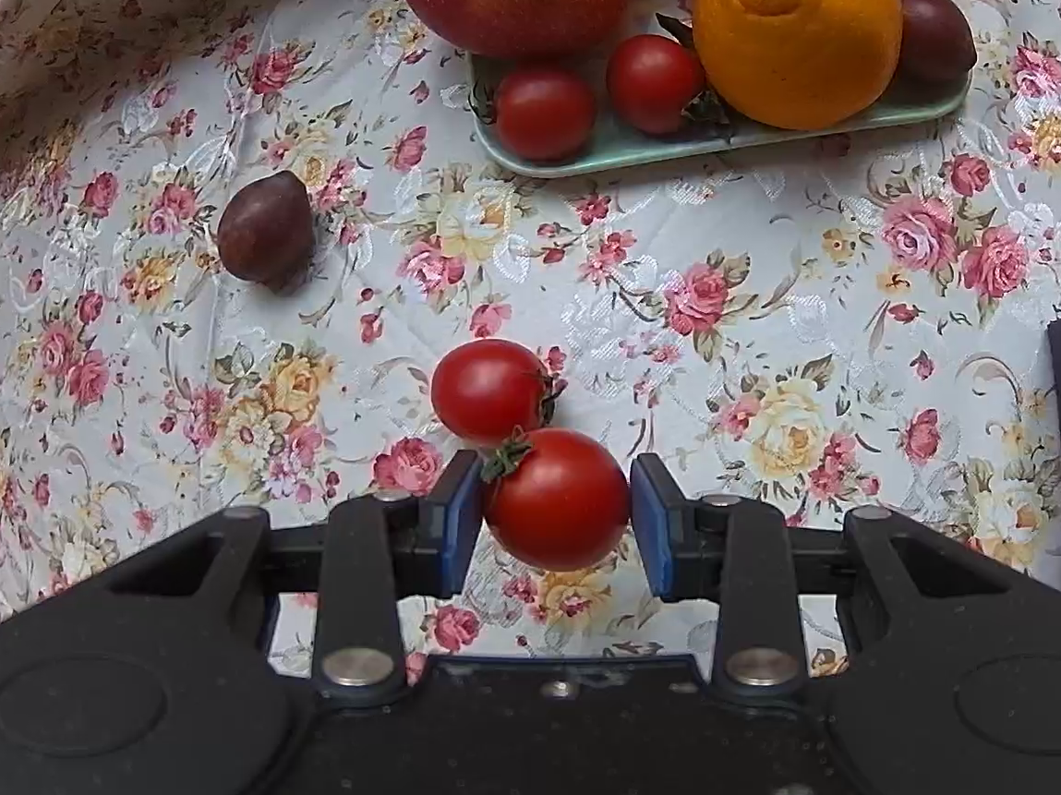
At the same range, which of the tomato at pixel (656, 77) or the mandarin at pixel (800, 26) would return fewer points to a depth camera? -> The tomato
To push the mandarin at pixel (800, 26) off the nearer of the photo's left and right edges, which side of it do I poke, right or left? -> Left
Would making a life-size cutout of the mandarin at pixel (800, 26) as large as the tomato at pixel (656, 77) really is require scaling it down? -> Yes
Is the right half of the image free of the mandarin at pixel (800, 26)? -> No
